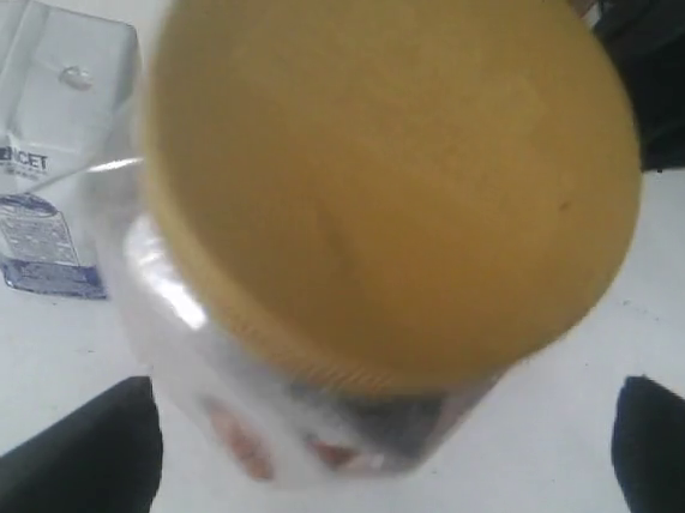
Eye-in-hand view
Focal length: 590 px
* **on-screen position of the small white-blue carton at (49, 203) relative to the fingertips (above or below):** above
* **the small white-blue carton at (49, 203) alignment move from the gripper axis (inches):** left 3.6 / up 1.2
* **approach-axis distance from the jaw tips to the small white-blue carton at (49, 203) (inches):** 2.1
